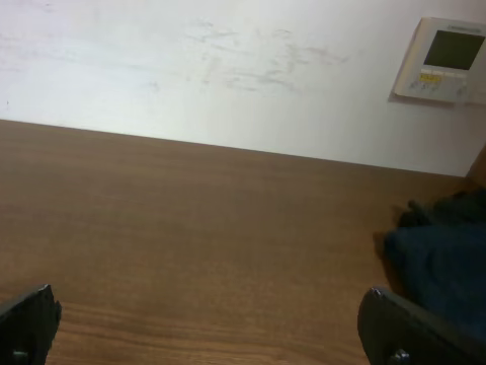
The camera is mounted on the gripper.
left or right of the jaws: the navy garment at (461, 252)
right
What forward distance along the gripper's pointing direction separates the fingertips from the navy garment (inches)?
9.1 inches
